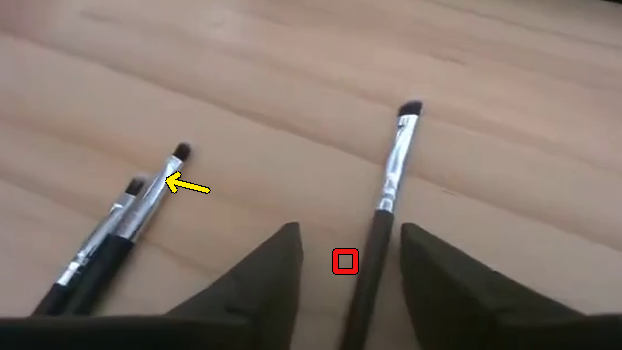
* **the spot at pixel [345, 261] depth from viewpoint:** 9 cm
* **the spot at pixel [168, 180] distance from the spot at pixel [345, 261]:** 5 cm
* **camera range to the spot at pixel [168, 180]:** 9 cm
